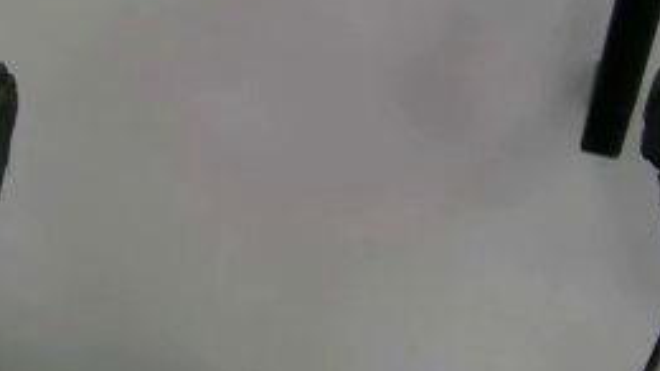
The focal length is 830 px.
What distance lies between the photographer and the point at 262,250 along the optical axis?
1.159ft

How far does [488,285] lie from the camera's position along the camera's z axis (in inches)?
12.43

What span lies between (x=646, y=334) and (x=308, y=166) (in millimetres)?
132

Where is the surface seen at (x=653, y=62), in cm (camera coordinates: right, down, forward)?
(8.9, -3.4, 23.3)

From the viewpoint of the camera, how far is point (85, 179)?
36.8 cm

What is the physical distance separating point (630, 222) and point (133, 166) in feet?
0.643

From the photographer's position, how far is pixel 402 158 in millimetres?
292

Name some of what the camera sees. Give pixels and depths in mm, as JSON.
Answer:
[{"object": "white cabinet door", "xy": [229, 288], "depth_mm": 379}]

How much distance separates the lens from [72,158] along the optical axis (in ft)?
1.186

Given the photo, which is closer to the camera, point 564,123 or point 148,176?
point 564,123

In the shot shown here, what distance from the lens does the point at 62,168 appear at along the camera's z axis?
36.8cm

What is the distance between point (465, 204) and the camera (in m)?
0.295

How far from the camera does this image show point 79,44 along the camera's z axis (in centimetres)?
31.3

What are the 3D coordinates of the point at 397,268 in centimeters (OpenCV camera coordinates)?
(2.5, 3.1, 32.9)

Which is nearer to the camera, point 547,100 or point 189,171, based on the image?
point 547,100

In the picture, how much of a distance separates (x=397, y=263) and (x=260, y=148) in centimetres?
6.9

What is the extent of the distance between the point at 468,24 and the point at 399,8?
0.021 metres
